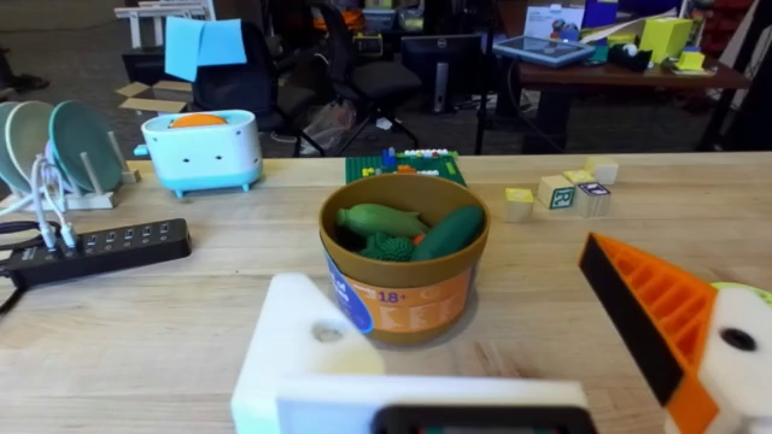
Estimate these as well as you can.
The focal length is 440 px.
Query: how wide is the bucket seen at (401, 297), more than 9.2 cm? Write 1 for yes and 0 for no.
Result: 1
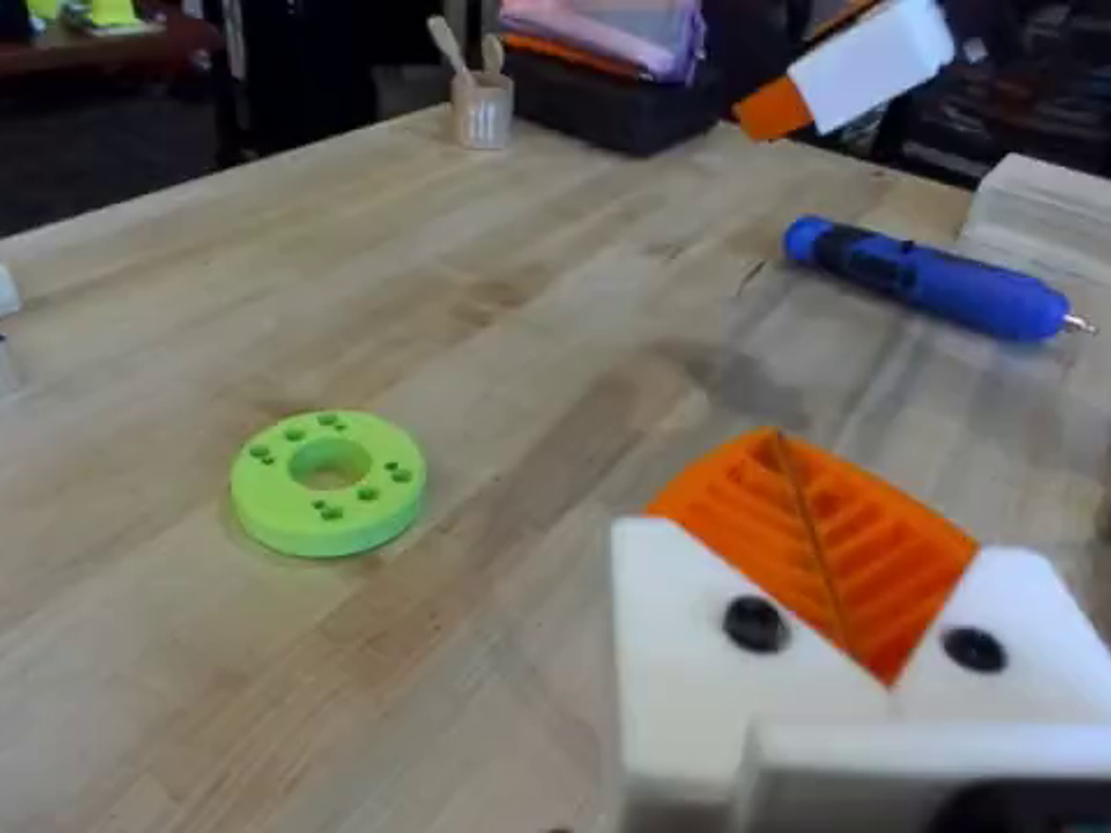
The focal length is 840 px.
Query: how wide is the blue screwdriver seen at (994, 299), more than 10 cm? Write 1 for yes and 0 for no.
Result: 0
